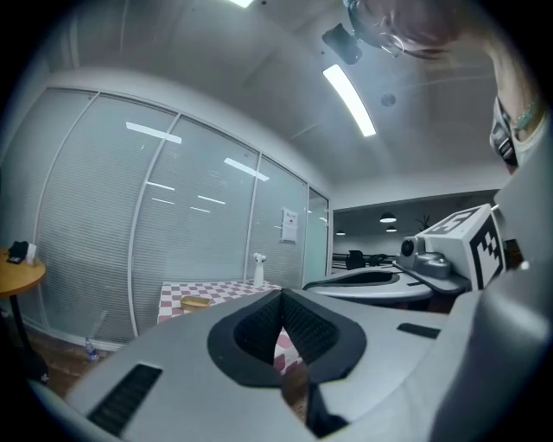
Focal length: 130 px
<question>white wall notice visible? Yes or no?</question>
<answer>Yes</answer>
